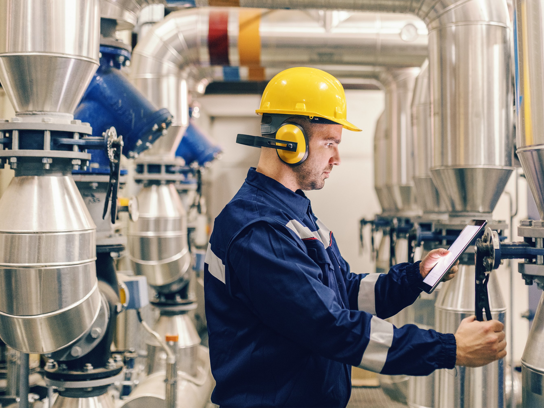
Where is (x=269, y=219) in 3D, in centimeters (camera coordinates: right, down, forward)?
(-1, 4, 132)

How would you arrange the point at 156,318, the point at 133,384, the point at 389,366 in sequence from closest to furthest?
the point at 389,366
the point at 133,384
the point at 156,318

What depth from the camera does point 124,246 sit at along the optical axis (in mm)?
2397

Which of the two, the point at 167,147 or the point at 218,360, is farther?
the point at 167,147

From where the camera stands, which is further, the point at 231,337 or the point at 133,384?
the point at 133,384

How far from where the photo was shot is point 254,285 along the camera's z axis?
1.28m

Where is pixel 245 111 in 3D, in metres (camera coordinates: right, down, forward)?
(-0.36, -1.26, 7.32)

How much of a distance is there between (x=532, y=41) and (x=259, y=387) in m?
1.17

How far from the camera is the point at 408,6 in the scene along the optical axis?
2.58 metres

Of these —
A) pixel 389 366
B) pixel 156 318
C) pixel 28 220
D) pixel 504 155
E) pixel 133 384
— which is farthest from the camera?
pixel 156 318

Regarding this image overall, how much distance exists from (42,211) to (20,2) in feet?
2.08

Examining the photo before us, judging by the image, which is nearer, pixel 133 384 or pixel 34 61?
pixel 34 61

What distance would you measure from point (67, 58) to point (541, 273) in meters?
1.54

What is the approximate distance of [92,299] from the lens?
1.81 m

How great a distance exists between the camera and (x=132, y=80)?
11.8 feet

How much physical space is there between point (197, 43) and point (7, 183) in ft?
5.34

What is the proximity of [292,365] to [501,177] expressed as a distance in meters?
1.29

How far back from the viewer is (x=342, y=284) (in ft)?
5.17

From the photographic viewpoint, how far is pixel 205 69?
468cm

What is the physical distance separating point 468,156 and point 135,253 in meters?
2.13

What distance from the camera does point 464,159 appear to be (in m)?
2.11

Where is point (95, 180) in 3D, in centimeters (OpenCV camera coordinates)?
(-77, -10, 237)

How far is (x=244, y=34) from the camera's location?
3949mm
